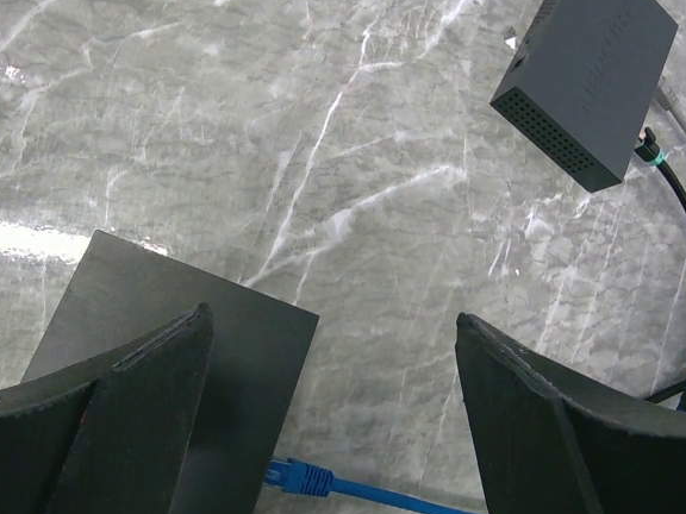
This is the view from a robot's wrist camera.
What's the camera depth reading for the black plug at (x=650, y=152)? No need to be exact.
Roughly 33 centimetres.
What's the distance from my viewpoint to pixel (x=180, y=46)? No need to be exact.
Roughly 23 centimetres.
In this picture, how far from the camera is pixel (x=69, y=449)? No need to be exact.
Roughly 8 centimetres.
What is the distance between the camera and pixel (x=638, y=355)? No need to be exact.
Roughly 32 centimetres.
